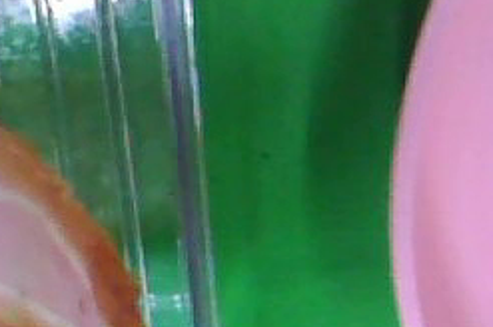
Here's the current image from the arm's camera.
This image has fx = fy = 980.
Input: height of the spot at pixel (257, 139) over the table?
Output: 0.0 centimeters.
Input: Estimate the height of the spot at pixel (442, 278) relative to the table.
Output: 2.1 centimeters.
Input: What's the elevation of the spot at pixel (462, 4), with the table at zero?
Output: 2.5 centimeters.
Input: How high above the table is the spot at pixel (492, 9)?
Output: 1.6 centimeters.
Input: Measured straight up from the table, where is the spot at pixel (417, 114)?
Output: 3.0 centimeters.
